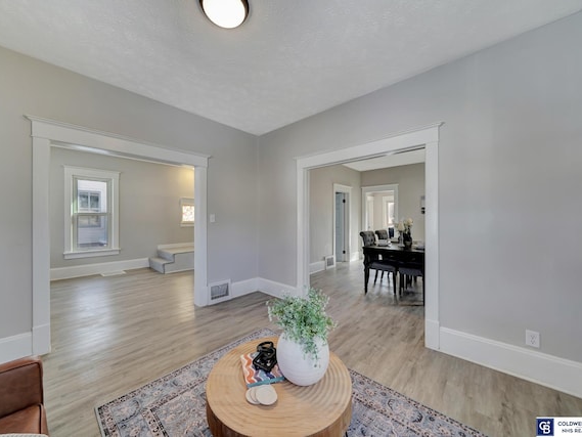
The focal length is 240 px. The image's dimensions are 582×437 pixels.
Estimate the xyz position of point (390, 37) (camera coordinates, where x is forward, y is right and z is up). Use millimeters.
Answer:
(1940, 795, 1459)

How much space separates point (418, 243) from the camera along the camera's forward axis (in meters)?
4.28

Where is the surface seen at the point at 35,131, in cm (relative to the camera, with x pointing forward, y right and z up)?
(213, -237, 80)

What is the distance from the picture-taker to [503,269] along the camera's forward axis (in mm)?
2044

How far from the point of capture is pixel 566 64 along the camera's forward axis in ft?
5.94

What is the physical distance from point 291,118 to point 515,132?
2476mm

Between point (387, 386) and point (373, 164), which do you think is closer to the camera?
point (387, 386)

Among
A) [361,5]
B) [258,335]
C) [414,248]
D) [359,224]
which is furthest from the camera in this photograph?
[359,224]

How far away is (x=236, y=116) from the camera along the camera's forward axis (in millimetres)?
3353

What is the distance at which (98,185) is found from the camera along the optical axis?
535 cm

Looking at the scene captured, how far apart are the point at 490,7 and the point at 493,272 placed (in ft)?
6.57

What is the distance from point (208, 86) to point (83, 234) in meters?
4.92

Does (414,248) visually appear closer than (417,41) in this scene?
No

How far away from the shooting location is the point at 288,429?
1.01 m

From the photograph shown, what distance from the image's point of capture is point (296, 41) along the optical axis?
6.38 feet

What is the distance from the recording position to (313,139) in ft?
11.2

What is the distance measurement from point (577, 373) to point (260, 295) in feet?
11.0

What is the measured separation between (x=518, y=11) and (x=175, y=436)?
3.60 m

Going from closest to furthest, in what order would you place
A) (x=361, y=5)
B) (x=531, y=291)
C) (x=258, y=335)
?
(x=361, y=5), (x=531, y=291), (x=258, y=335)

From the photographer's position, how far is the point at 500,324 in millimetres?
2058

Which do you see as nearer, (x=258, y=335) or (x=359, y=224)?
(x=258, y=335)

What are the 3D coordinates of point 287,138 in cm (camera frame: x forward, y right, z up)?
(373, -6, 125)

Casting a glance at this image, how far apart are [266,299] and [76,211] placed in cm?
475
